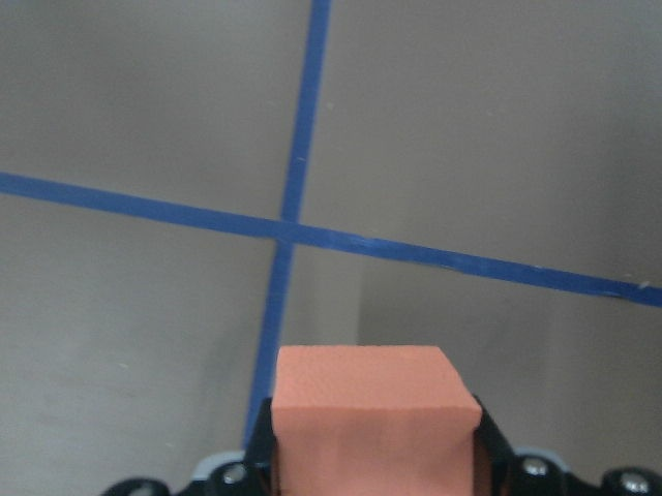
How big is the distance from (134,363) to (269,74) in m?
0.159

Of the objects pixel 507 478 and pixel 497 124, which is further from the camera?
pixel 497 124

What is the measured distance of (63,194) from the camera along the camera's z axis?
23.7 centimetres

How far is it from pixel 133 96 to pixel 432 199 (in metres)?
0.159

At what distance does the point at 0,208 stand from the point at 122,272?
6.8 centimetres

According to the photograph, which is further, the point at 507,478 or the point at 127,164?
the point at 127,164

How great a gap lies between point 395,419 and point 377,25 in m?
0.199

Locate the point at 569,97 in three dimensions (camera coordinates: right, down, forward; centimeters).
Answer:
(12.3, -7.9, 24.8)

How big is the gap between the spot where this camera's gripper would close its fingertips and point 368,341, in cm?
8.1

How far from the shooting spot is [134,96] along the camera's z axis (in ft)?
0.788

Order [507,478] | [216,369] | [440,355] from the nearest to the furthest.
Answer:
[507,478]
[440,355]
[216,369]

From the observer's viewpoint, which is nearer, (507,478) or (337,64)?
(507,478)

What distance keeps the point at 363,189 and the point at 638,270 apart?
0.486 feet

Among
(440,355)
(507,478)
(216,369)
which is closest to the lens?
(507,478)

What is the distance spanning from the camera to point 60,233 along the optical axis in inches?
9.32

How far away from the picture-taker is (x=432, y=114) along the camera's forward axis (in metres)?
0.245

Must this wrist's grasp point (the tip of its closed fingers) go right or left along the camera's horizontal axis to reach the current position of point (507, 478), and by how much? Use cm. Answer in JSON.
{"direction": "right", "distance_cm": 2.7}

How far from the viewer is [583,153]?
0.247 m

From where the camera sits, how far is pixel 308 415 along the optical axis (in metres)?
0.129

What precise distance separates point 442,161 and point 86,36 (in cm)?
19.0

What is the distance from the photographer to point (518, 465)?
0.109 m

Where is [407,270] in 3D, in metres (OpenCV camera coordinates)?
(0.038, 0.010, 0.243)

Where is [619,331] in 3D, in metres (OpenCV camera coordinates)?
(0.147, 0.042, 0.246)

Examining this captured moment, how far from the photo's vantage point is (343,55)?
24.5cm

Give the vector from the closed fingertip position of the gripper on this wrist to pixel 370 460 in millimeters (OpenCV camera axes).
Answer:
(-2, 0, -30)

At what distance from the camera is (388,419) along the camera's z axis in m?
0.128

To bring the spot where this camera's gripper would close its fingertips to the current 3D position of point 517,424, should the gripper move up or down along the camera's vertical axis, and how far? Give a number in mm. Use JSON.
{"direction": "down", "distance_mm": 31}
